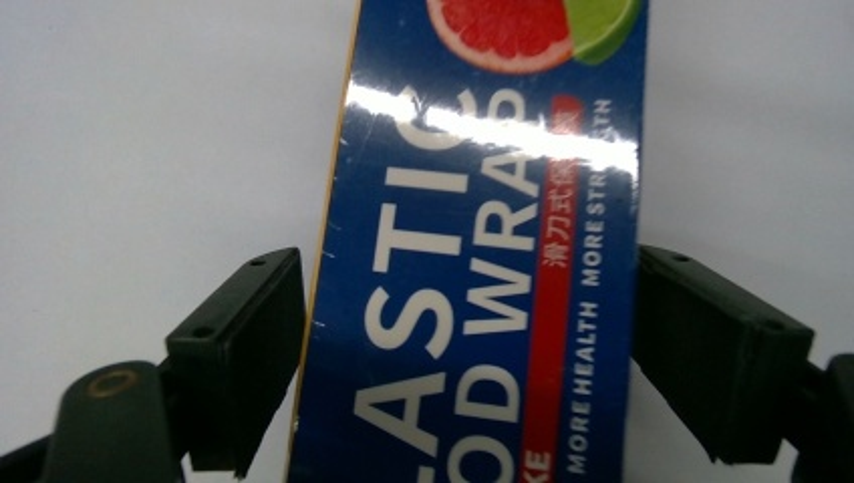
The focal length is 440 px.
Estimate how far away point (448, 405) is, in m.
0.080
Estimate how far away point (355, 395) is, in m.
0.070
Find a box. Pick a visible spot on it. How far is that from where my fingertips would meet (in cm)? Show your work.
Where the fingertips would meet: pixel (460, 266), depth ≈ 11.2 cm
Box: pixel (470, 339), depth ≈ 8.1 cm
Ahead = object depth − fingertip depth = 8.1 − 11.2 = -3.1 cm
Right of the fingertips ≈ -0.1 cm
Down from the fingertips ≈ 1.1 cm
Straight-line distance = √(ahead² + right² + down²) = √((-3.1)² + (-0.1)² + 1.1²) = 3.3 cm
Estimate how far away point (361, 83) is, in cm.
7.6
